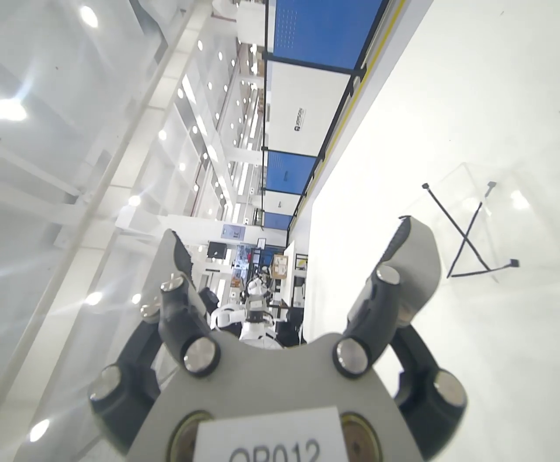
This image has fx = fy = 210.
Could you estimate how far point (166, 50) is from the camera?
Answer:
409.0cm
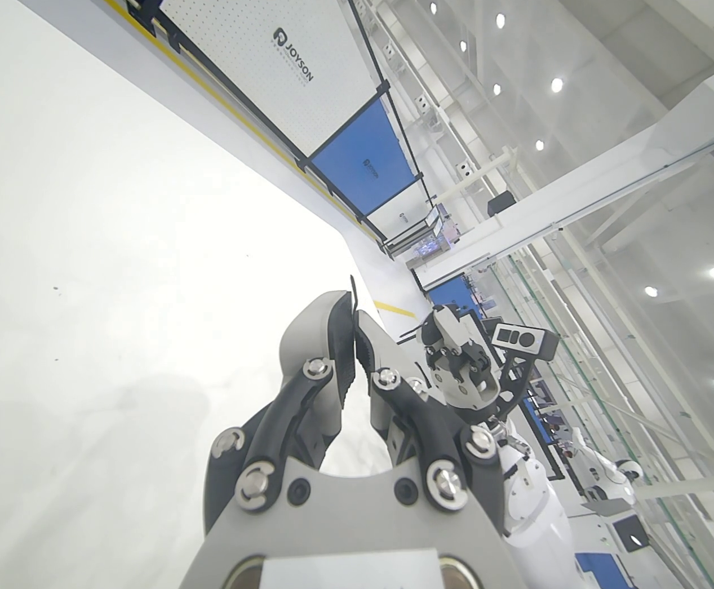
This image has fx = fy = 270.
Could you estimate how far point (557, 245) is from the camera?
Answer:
390.5cm
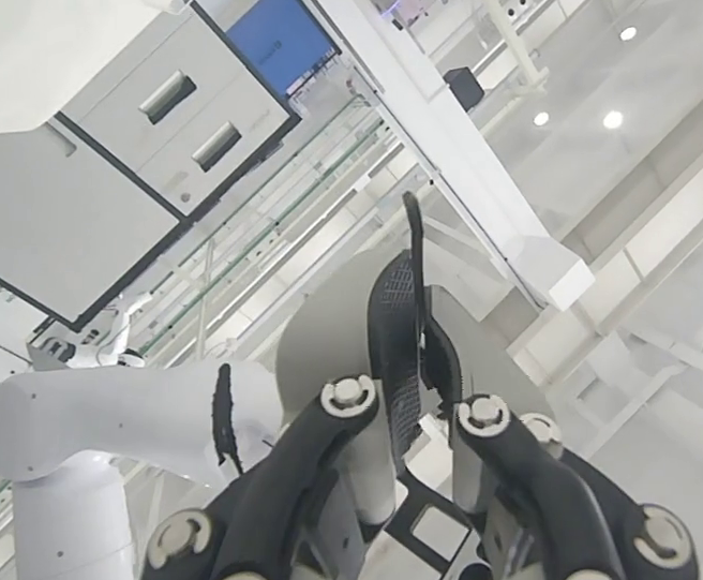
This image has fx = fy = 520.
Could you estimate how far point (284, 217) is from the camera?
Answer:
444.5cm
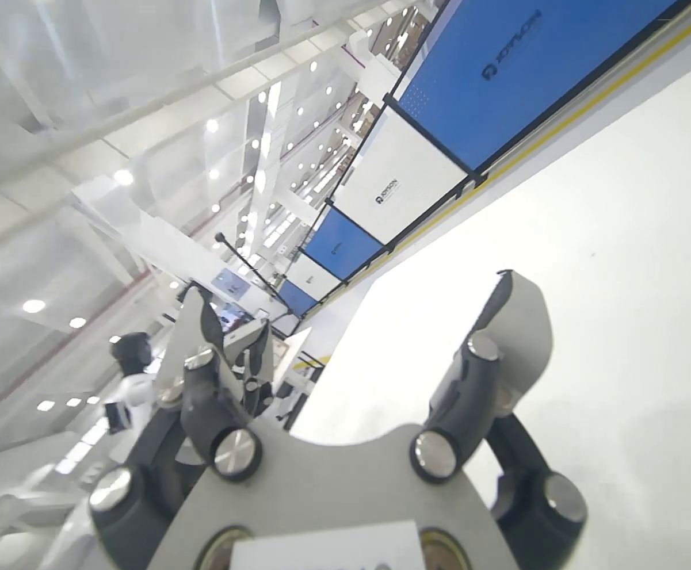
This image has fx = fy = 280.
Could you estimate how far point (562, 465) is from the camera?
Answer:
15.9cm
